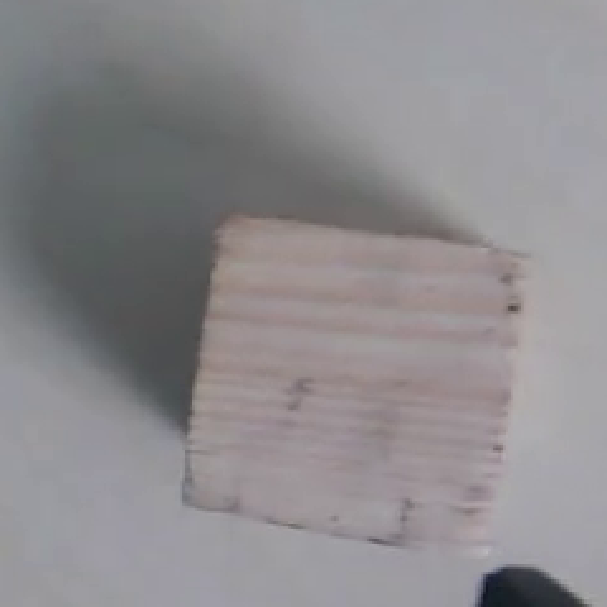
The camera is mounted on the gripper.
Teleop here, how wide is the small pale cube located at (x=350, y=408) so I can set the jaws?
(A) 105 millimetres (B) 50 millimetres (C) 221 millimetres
B
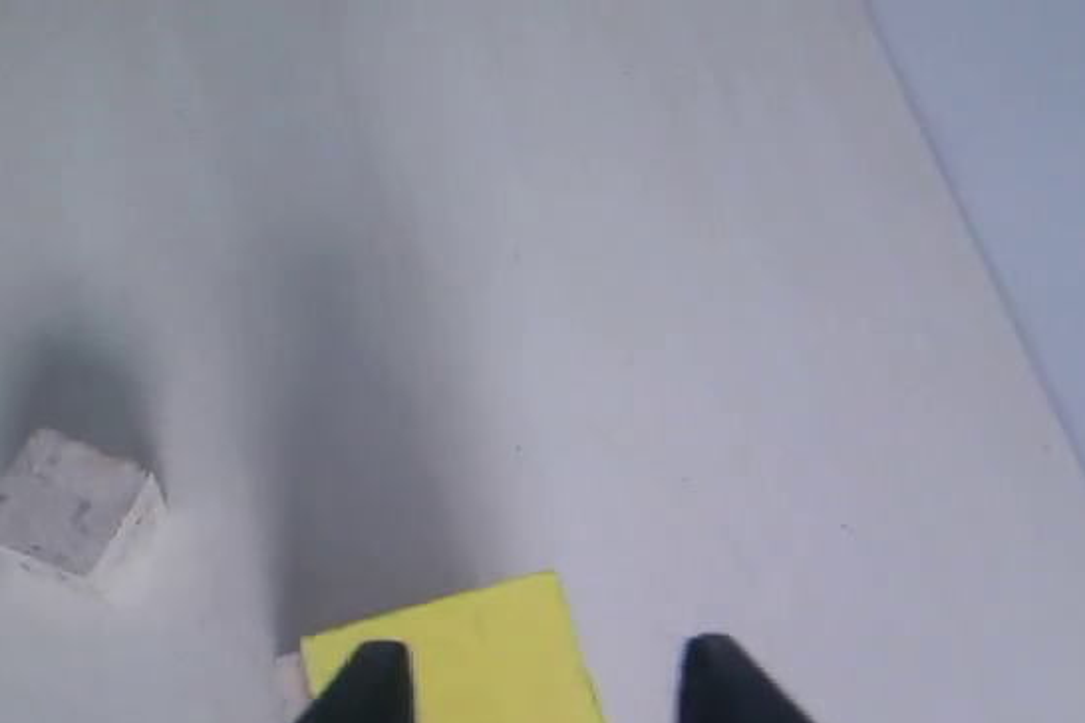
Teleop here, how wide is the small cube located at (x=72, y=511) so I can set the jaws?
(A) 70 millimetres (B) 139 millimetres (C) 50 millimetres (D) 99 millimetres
C
